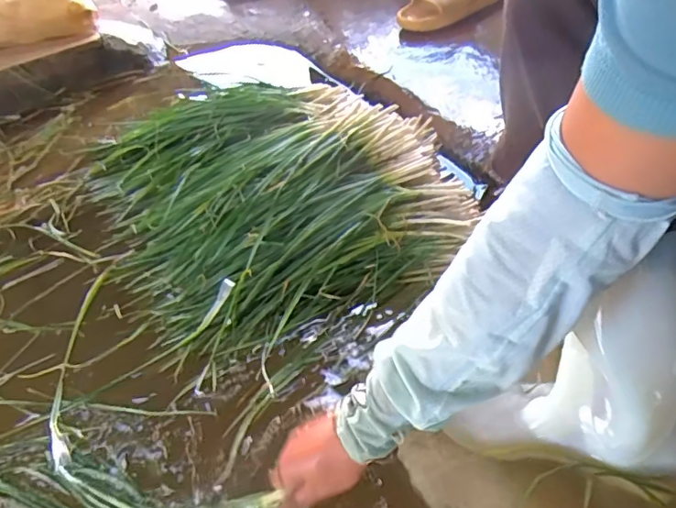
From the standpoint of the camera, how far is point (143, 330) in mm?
631

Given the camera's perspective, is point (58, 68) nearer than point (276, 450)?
No

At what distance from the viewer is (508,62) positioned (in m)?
0.424

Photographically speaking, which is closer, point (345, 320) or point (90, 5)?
point (345, 320)

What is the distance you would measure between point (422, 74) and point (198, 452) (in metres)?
0.765

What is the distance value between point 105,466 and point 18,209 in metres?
0.530

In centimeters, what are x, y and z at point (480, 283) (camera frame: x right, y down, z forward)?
(9.8, 2.0, 35.3)

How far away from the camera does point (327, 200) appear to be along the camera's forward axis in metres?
0.662

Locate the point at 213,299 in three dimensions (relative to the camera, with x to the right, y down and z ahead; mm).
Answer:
(-153, 56, 635)

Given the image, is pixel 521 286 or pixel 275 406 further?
pixel 275 406

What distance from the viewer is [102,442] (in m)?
0.530

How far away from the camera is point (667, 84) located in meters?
0.222

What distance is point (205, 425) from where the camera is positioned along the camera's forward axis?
1.712 feet

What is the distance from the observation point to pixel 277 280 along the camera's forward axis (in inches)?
24.93

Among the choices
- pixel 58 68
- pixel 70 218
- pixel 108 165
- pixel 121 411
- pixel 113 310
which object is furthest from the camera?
pixel 58 68

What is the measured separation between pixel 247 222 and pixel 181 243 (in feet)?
0.362

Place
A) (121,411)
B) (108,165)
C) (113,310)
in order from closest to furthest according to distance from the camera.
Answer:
(121,411) < (113,310) < (108,165)

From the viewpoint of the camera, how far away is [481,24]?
1.036m

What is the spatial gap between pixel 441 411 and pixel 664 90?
25.9 centimetres

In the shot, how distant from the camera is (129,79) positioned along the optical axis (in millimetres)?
1152

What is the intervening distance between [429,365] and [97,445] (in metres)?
0.364

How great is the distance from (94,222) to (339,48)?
62.4 cm

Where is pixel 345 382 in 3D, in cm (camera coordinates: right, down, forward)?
(0.8, 13.6, 54.2)
